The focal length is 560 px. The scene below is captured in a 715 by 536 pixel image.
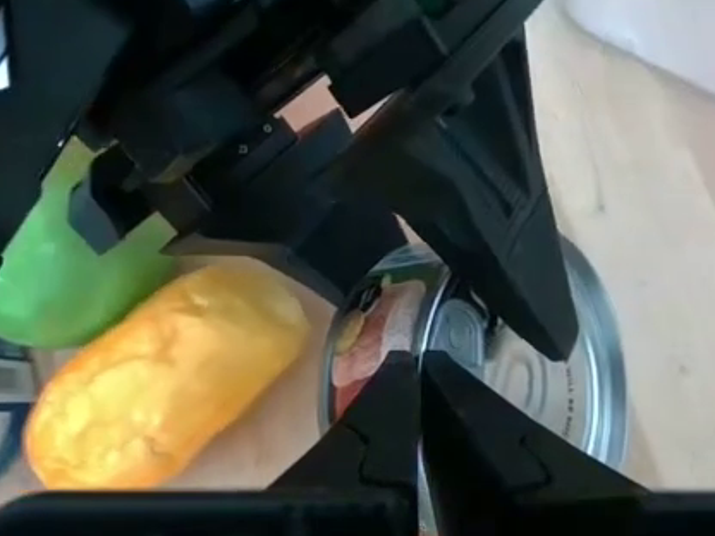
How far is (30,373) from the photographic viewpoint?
0.26 m

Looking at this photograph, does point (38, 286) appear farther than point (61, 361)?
No

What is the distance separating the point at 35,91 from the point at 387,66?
1.98 inches

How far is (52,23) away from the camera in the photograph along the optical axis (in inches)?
2.98

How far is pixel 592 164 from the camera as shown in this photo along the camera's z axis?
20.9 cm

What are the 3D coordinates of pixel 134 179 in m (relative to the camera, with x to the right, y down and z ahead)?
(-0.057, -0.023, 0.143)

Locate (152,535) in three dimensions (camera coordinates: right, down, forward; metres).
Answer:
(-0.013, 0.017, 0.034)

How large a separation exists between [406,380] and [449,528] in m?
0.02

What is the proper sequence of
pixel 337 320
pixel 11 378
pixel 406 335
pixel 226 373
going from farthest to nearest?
pixel 11 378
pixel 226 373
pixel 337 320
pixel 406 335

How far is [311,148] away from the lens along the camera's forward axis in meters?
0.15

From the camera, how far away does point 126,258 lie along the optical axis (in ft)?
0.67

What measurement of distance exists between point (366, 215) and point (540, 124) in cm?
10.2

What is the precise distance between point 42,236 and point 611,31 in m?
0.23

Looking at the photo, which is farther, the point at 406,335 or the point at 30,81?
the point at 406,335

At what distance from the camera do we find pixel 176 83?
0.10 metres

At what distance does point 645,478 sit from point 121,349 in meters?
0.18

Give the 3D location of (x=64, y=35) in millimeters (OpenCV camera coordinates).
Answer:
(-41, -32, 77)

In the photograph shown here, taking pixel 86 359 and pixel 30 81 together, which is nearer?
pixel 30 81

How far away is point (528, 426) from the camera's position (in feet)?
0.23

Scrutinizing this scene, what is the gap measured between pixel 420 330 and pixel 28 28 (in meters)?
0.08

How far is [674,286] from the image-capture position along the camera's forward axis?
0.627 feet

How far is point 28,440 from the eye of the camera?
0.20 meters

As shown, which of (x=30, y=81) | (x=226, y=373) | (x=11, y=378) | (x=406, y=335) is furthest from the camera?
(x=11, y=378)
